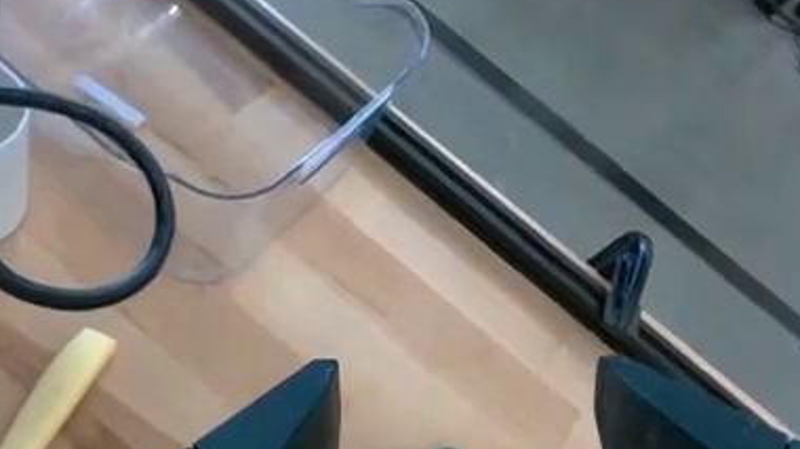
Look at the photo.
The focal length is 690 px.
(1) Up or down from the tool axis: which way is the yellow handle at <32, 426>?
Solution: Down.
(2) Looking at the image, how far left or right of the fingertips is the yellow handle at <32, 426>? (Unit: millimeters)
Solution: Left: 180 mm.
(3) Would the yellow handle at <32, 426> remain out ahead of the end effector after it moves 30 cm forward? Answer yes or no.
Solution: No.
